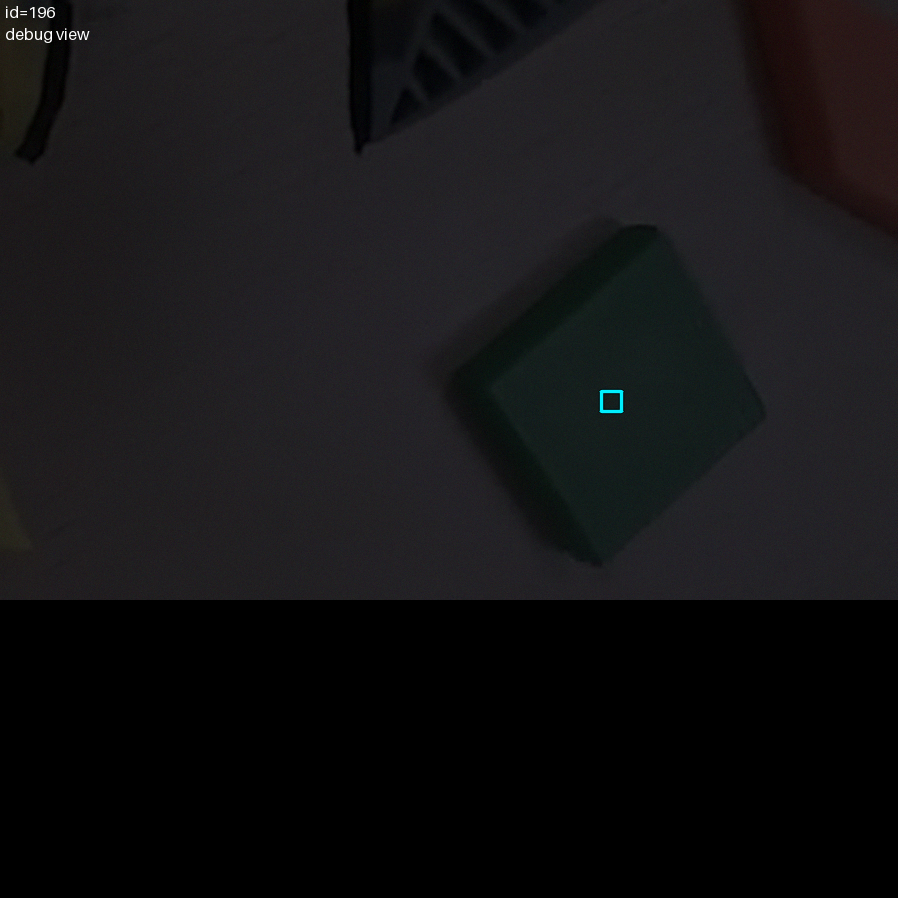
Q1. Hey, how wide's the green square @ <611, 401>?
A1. 3.9 cm

